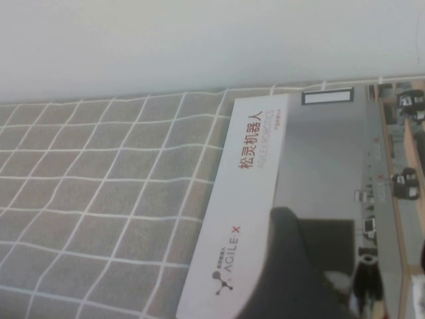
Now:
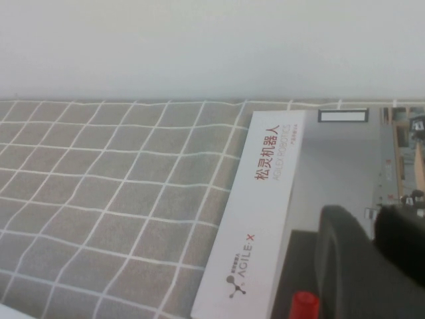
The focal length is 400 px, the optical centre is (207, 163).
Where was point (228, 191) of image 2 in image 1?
[212, 183]
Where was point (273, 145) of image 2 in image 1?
[256, 132]
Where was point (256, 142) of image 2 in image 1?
[239, 130]
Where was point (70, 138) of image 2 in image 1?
[48, 140]
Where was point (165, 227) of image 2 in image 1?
[147, 225]
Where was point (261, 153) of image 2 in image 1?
[245, 141]
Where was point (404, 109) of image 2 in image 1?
[390, 86]
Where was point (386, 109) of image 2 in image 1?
[371, 86]
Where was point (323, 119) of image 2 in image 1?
[306, 101]
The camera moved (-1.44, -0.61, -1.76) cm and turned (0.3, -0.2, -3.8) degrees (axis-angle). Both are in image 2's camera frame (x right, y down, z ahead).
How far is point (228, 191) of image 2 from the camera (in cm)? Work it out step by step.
Match in image 1: (212, 183)
Lens distortion: small
Without the rotation = (212, 183) rotated by (-0.3, 0.2, 3.8) degrees = (212, 185)
Disparity in x = 212 - 228 = -16 px
Pixels from centre = 212 - 207 = 5 px
Depth = (focal length * move right - pixels from centre * move ahead) / disparity = (400 * (-1.44) - 5 * (-1.76)) / (-16) = (-576 - (-8.8)) / (-16) = -567.2 / (-16) = 35.5 cm
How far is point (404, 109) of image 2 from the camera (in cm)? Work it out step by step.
Match in image 1: (390, 86)
Lens distortion: small
Without the rotation = (390, 86) rotated by (-0.3, 0.2, 3.8) degrees = (396, 100)
Disparity in y = 100 - 109 = -9 px, too small to triangulate
Estimated depth ≈ 36.3 cm
